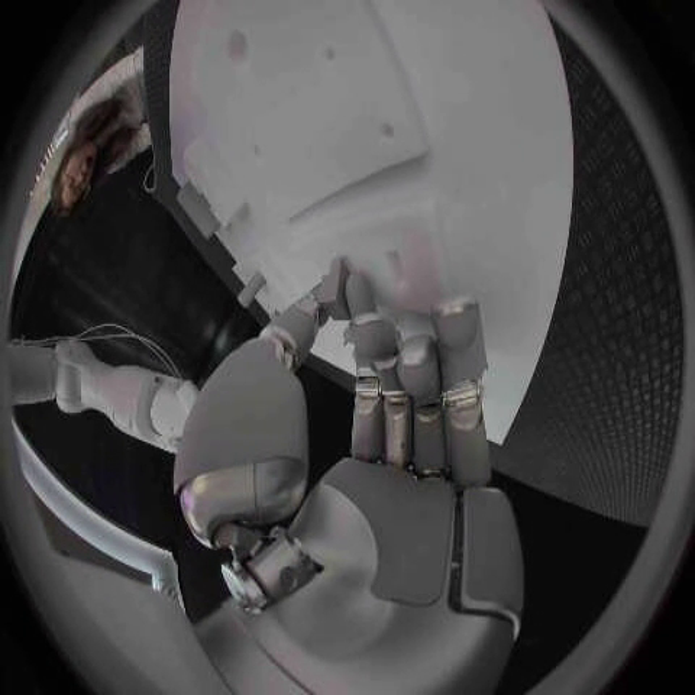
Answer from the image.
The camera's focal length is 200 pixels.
Okay, how far behind point (435, 242) does point (413, 291) sit?
Answer:
27 mm
Quick one: depth of point (235, 190)?
Answer:
133 mm
Say which is nearer to the lens: point (506, 375) or point (325, 184).
Answer:
point (325, 184)
